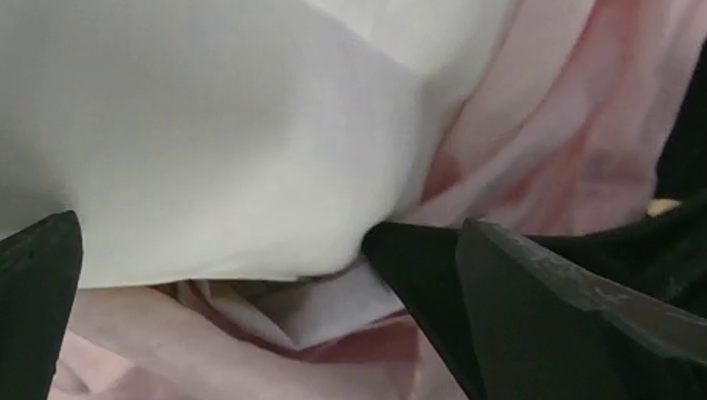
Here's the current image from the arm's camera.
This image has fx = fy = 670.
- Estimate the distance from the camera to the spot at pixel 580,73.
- About 29.1 cm from the camera.
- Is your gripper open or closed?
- It's open.
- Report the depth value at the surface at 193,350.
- The surface at 193,350 sits about 22.3 cm away.
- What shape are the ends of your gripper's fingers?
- Tapered and pointed.
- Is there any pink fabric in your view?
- Yes, there is pink fabric in view.
